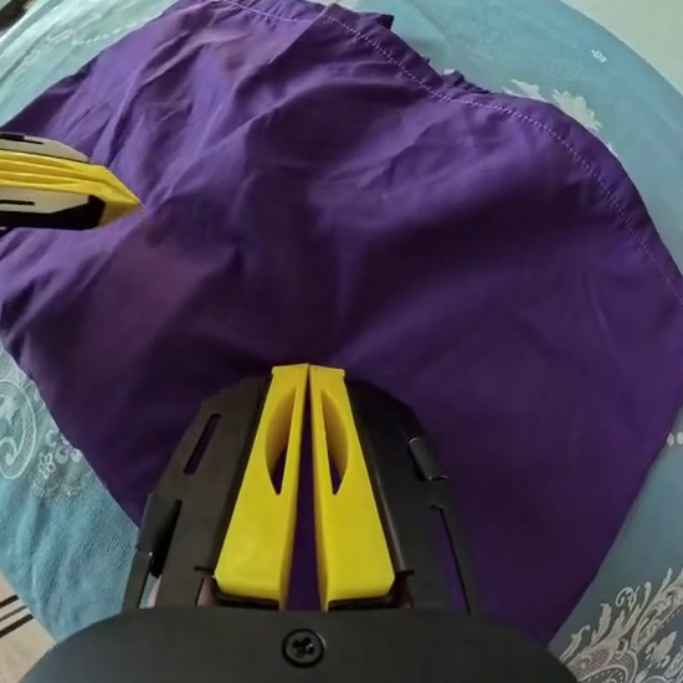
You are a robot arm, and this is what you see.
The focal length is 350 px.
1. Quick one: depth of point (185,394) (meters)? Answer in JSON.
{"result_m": 0.204}
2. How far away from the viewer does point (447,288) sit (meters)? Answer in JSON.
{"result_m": 0.234}
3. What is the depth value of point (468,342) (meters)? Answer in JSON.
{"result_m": 0.227}
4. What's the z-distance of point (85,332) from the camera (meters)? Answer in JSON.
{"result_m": 0.207}
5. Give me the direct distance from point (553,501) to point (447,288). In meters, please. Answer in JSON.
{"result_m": 0.166}
